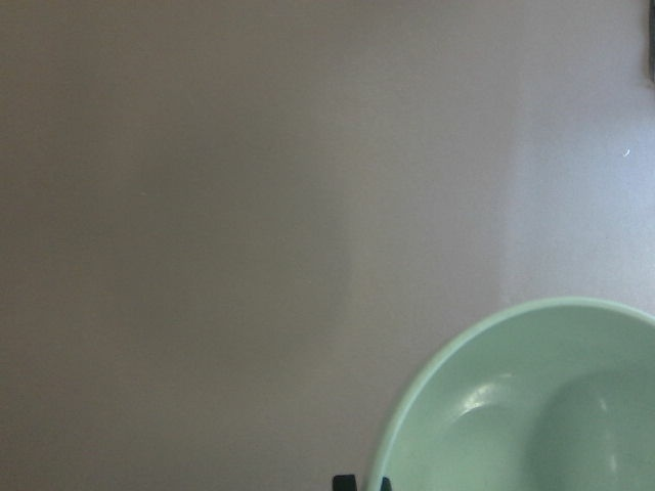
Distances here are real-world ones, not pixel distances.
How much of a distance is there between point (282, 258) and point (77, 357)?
11.5 centimetres

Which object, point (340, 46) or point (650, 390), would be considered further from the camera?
point (340, 46)

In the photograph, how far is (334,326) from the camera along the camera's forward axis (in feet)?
0.935

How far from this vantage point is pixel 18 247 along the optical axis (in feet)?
0.733

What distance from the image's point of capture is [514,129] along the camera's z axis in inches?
13.83

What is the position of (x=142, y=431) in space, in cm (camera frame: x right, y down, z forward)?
(-9.3, 9.2, 24.0)

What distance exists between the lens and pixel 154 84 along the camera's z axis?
0.828ft

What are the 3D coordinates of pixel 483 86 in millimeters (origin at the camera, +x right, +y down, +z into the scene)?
(112, -116, 342)

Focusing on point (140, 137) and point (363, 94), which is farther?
point (363, 94)

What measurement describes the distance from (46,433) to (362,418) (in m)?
0.168

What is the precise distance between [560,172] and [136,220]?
307mm

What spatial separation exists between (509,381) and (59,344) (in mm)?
206

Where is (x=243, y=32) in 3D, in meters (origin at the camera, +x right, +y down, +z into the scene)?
(-0.049, -0.124, 0.274)

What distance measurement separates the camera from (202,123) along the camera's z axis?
10.28 inches

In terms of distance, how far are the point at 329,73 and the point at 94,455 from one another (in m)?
0.246

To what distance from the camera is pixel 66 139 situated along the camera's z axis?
0.234 m

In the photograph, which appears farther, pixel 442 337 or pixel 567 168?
pixel 567 168

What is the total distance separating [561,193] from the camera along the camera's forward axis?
1.202 ft

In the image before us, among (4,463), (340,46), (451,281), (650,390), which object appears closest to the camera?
(650,390)

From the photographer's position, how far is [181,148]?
25.6 centimetres

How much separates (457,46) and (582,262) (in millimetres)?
191

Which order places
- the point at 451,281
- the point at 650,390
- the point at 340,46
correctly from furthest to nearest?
the point at 451,281, the point at 340,46, the point at 650,390

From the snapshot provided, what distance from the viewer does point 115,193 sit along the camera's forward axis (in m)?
0.242
